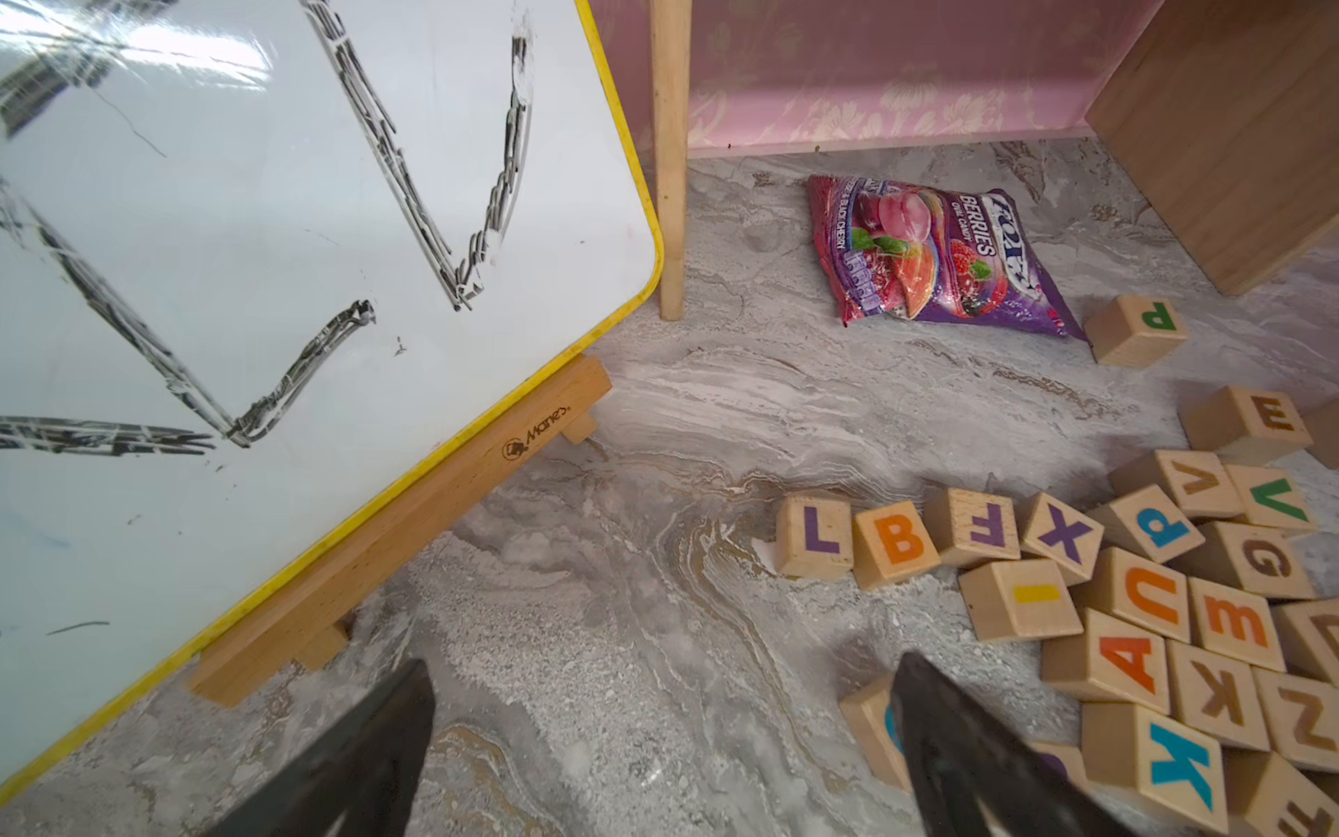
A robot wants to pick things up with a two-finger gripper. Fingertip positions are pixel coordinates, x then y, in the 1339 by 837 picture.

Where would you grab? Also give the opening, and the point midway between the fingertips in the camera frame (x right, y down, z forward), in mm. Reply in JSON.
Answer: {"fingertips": [[837, 496], [853, 614]], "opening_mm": 55, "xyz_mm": [91, 66, 237]}

